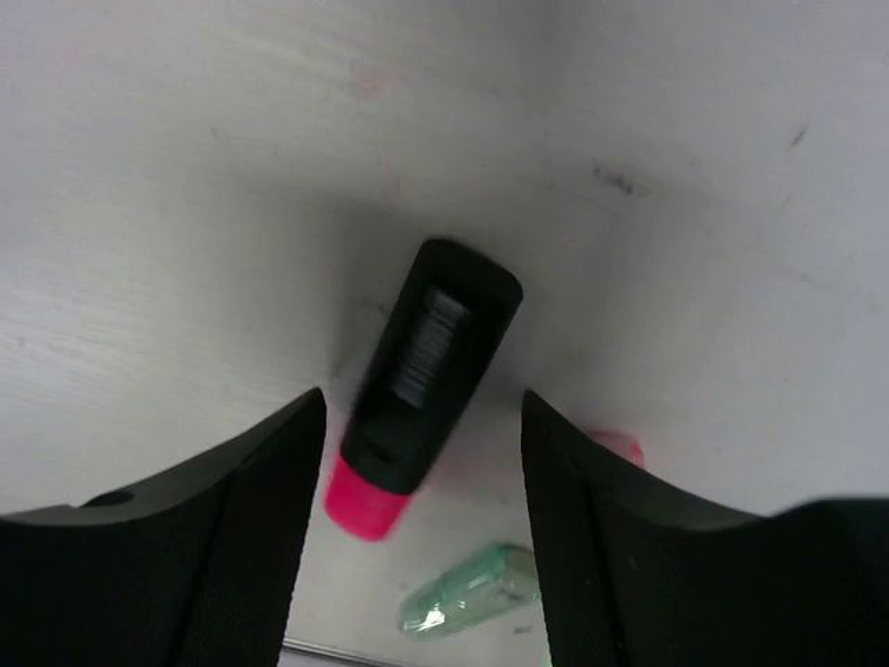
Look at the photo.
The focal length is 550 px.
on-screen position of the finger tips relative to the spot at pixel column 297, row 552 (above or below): Above.
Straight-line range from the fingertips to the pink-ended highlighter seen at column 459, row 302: 1.7 inches.
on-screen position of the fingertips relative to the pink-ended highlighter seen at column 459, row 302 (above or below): Below.
